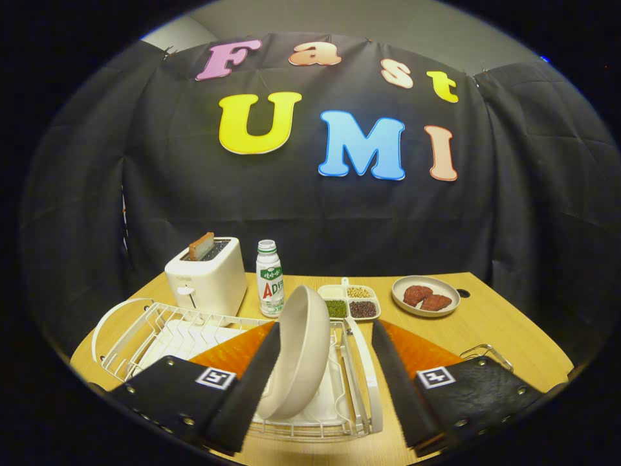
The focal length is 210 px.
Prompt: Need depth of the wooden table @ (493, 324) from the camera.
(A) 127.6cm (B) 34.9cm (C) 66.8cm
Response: (B) 34.9cm

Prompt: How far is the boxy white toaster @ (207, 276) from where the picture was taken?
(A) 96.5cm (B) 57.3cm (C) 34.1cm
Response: (C) 34.1cm

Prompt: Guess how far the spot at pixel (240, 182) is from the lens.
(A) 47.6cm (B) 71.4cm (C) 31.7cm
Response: (B) 71.4cm

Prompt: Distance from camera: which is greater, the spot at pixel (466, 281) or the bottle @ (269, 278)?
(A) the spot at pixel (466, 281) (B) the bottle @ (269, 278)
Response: (A) the spot at pixel (466, 281)

